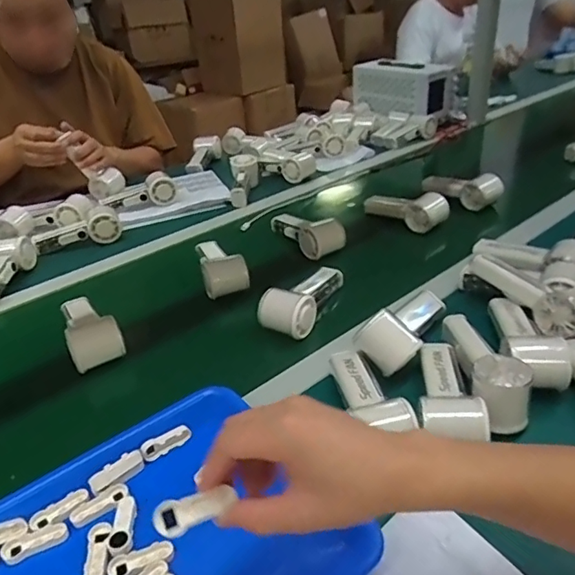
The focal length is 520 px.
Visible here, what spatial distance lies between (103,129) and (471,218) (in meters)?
0.861

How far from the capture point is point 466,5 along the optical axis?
71.88 inches

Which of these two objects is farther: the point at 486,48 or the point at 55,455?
the point at 486,48

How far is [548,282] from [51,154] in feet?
3.043

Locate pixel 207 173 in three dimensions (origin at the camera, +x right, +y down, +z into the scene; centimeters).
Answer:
(-18.2, -26.1, 117.9)

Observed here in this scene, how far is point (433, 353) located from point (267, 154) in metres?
0.748

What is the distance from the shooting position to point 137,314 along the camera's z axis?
749 millimetres

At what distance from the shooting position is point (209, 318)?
734 mm

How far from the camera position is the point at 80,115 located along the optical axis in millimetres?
1203

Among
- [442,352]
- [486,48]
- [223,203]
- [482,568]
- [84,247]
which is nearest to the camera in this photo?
[482,568]

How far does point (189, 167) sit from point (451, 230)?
62.1cm

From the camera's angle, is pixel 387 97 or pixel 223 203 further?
pixel 387 97

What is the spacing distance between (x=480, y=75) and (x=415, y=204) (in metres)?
0.670

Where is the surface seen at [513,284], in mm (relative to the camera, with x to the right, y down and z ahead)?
(281, -4, 639)

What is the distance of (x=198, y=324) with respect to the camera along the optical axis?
731 millimetres

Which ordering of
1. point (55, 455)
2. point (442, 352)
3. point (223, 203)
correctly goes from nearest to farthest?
point (442, 352) < point (55, 455) < point (223, 203)

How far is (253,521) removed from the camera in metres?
0.305

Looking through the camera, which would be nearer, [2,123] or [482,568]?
[482,568]

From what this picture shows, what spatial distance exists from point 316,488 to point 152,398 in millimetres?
423

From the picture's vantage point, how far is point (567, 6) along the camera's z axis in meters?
2.297

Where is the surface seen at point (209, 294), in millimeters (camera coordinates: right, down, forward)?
(-114, 11, 754)

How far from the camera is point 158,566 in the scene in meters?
0.406

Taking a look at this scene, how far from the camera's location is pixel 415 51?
1835 mm
